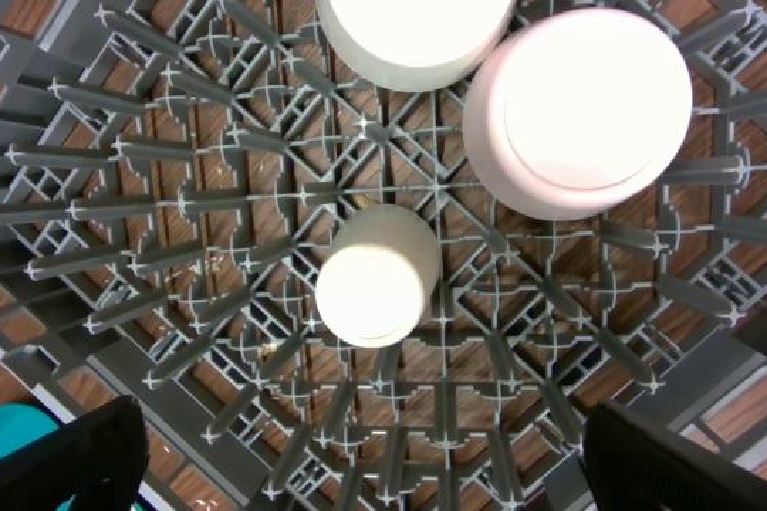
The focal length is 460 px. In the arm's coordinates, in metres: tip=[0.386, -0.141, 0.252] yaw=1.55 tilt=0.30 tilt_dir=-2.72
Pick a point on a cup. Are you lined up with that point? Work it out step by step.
Cup: at (577, 112)
Where the gripper would land: (402, 279)
Error right in the picture ≈ 0.083 m
Error up in the picture ≈ 0.083 m
Picture right, in the arm's axes = (cos(yaw), sin(yaw)) = (cos(1.55), sin(1.55)) = (0.021, 1.000)
Picture up, in the arm's axes = (-sin(yaw), cos(yaw)) = (-1.000, 0.021)
Move = error right × picture right + error up × picture up = 0.083 × (0.021, 1.000) + 0.083 × (-1.000, 0.021) = (-0.081, 0.085) m
New position = tip + move = (0.386, -0.141) + (-0.081, 0.085) = (0.305, -0.056) m
Distance to move = √((-0.081)² + 0.085²) = 0.117 m
Lined up (within 0.02 m)? 0.117 ≥ 0.02, so no
